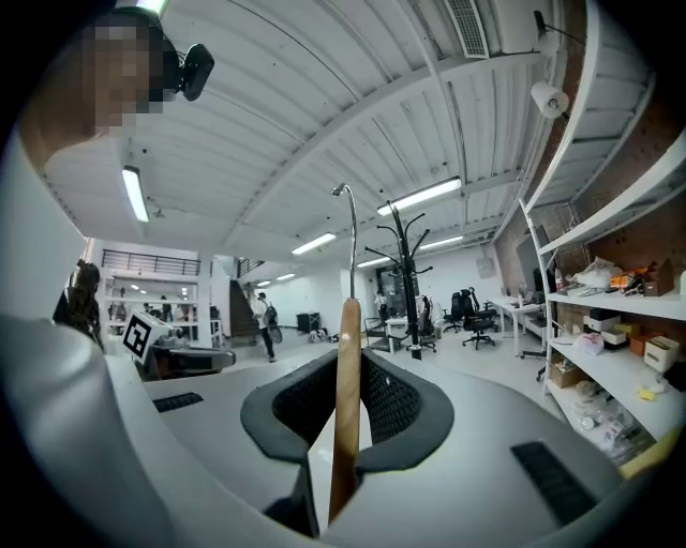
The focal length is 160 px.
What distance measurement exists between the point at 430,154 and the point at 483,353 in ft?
10.910

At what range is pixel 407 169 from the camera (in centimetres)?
195.7

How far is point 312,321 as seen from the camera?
17.818 feet

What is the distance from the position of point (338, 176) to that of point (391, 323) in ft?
9.230

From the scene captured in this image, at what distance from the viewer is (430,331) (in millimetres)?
3043

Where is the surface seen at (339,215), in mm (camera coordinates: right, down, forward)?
(-215, -1110, 3058)

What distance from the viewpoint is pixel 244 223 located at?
8.300 ft

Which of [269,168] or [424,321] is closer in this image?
[269,168]

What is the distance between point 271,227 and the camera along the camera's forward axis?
124.57 inches

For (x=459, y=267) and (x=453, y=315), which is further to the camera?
(x=459, y=267)

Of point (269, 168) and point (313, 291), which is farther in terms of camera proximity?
point (313, 291)

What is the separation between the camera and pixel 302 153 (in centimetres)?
144.3

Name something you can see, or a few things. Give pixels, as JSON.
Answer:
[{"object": "wire hook", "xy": [354, 234]}]

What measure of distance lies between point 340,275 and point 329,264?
0.553m

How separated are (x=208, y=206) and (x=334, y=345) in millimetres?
4525

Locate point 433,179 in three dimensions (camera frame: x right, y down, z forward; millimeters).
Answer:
(1283, -1441, 2145)

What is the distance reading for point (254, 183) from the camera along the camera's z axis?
6.240 feet

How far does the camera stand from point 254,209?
2.144m
